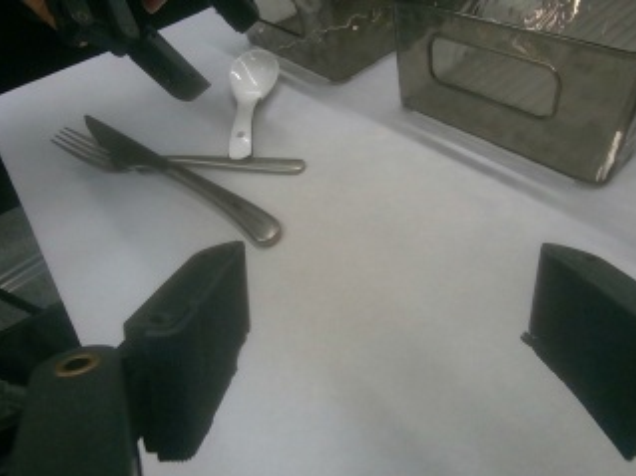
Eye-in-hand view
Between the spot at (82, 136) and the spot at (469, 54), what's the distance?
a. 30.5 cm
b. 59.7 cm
a. 30.5 cm
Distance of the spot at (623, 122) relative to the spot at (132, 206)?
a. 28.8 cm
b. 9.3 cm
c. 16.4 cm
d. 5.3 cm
a. 28.8 cm
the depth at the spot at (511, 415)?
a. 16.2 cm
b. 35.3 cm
a. 16.2 cm
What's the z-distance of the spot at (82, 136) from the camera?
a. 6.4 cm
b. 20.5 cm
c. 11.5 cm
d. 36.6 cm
d. 36.6 cm
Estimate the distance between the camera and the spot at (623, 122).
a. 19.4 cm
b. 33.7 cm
a. 19.4 cm
